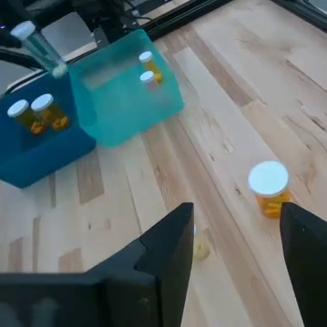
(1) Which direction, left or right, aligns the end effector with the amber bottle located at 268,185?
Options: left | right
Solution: right
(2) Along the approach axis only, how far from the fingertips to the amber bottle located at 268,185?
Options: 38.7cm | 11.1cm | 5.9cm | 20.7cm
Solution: 20.7cm
